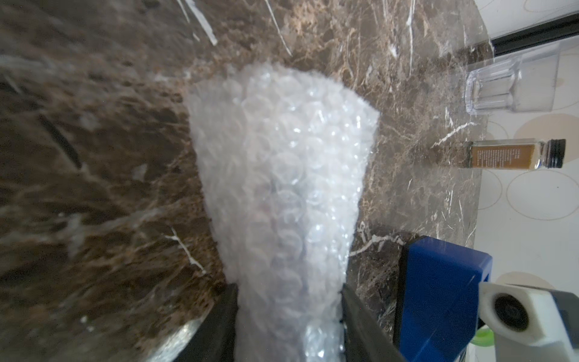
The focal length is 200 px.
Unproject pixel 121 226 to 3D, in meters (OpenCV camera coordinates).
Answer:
(-0.060, 0.016, 0.074)

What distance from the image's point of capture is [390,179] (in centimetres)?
19.7

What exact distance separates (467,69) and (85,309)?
493 mm

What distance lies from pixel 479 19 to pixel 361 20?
14.44 inches

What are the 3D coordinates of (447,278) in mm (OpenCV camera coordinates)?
(159, 90, 199)

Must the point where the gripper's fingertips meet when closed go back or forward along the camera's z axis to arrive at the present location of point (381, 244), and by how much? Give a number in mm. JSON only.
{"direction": "forward", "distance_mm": 103}

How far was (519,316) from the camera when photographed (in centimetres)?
13.8

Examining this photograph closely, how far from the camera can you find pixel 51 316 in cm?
6.5

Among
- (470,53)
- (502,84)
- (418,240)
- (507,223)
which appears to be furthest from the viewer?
(507,223)

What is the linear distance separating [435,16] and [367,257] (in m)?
0.265

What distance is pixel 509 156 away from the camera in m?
0.338

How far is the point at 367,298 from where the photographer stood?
190 millimetres

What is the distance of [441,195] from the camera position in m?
0.301

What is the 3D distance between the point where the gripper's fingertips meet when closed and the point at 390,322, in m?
0.201

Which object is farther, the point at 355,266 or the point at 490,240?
the point at 490,240

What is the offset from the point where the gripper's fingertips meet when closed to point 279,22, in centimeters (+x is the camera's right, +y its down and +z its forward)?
(-0.4, -12.9, 1.1)

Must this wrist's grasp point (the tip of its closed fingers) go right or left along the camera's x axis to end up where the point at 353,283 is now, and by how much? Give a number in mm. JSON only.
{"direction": "right", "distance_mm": 57}

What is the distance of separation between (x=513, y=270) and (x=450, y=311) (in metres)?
0.486

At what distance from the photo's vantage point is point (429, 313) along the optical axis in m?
0.210

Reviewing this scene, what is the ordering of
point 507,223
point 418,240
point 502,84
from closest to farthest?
point 418,240, point 502,84, point 507,223

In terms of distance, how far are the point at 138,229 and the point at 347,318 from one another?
0.283 feet

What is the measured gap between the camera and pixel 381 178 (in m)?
0.186

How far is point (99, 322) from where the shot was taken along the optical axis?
0.072 meters

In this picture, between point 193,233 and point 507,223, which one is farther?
point 507,223

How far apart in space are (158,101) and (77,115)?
23 millimetres

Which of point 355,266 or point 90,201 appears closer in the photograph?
point 90,201

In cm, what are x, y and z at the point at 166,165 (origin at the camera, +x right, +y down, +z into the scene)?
(-4.8, -0.6, 8.1)
